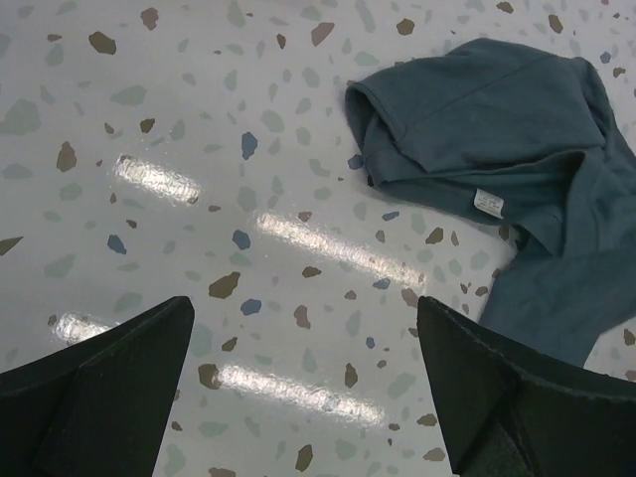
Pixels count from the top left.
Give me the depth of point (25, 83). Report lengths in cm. roughly 26.0 centimetres
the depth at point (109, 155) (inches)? roughly 10.7 inches
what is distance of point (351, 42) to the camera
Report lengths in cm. roughly 32.8 centimetres
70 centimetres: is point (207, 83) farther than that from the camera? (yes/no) no
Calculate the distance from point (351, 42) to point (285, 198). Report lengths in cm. roughly 14.8 centimetres
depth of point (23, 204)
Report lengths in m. roughly 0.256 metres
